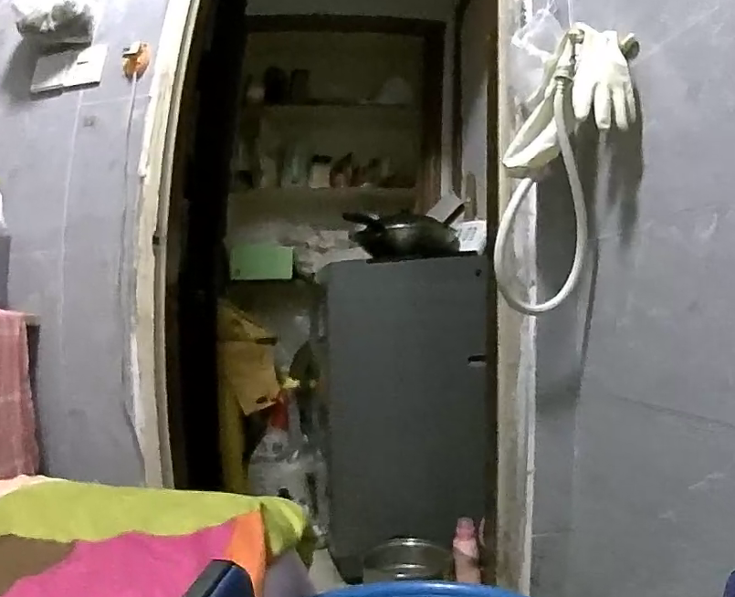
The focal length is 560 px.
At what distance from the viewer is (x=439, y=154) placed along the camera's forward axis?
2290mm

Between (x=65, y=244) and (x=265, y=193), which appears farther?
(x=265, y=193)

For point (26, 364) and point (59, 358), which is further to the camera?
point (59, 358)

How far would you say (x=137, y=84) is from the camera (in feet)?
3.342

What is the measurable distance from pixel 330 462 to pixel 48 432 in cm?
70.6

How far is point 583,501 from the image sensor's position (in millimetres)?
982

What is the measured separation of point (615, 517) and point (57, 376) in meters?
1.071

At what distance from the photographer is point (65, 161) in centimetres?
99.2

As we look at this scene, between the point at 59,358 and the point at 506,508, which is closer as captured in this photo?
the point at 59,358

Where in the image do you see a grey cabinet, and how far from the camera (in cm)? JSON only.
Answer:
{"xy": [410, 405], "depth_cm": 139.9}

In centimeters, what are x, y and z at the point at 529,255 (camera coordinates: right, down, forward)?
(30.8, -8.9, 105.6)

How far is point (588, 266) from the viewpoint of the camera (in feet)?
3.293

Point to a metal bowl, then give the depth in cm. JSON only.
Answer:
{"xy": [405, 560], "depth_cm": 126.7}

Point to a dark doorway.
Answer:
(341, 204)

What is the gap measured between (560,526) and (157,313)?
2.978 feet

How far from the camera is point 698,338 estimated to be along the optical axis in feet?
2.180

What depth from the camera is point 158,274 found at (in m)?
1.024

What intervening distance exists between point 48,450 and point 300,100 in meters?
1.824

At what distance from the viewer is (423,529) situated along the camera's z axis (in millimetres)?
1373

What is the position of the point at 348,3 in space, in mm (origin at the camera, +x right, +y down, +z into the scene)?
(-144, -1316, 2257)
